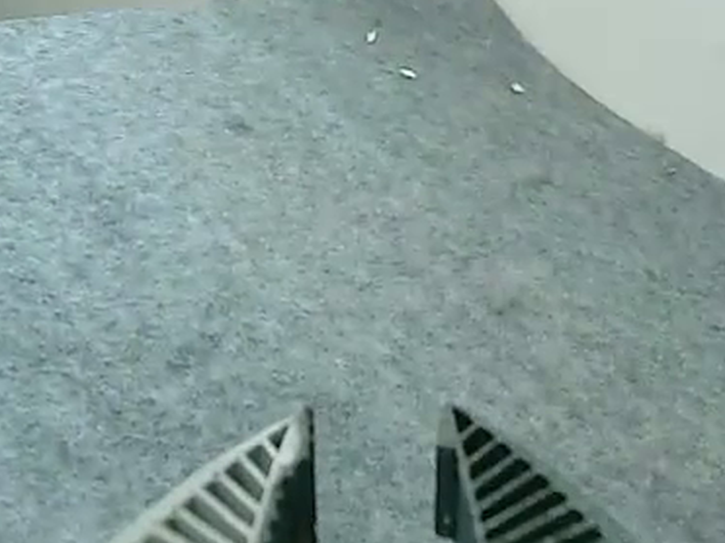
> What's the extra depth of point (659, 264) beyond point (303, 426)?
1. 9.9 centimetres
2. 4.8 centimetres
3. 2.3 centimetres
4. 20.6 centimetres
4
> Estimate how far from the lens point (641, 368) is.
1. 29.0 centimetres
2. 14.2 centimetres
1
> How far away does point (608, 436) sit from the point where this was shot?
1. 14.1 centimetres
2. 50.4 centimetres
3. 26.7 centimetres
4. 7.4 centimetres
3
> What is the distance between the camera and point (471, 131)?
1. 21.0 centimetres
2. 36.9 centimetres
2
